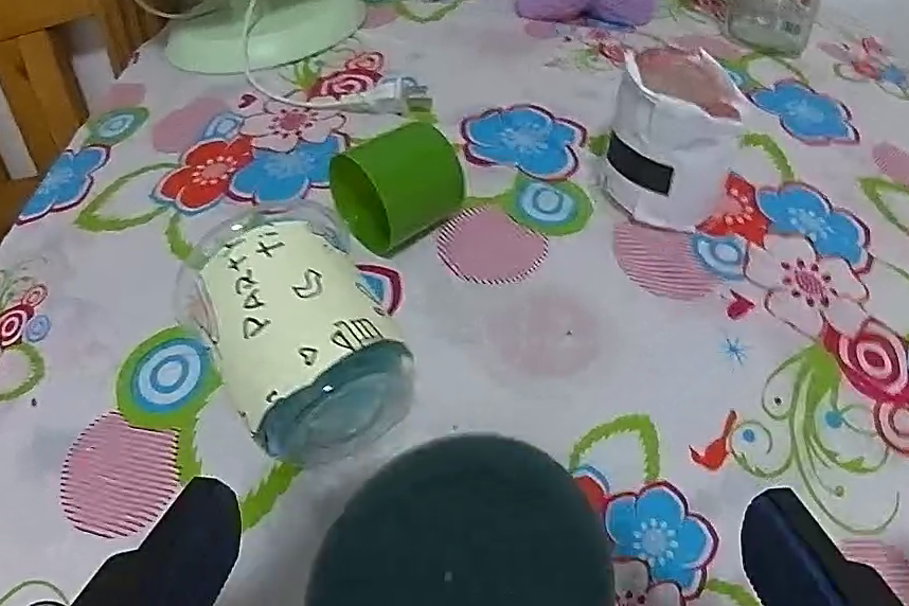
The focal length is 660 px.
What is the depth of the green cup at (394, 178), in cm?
31.1
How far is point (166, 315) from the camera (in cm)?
28.5
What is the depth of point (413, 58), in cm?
46.0
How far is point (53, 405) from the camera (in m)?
0.25
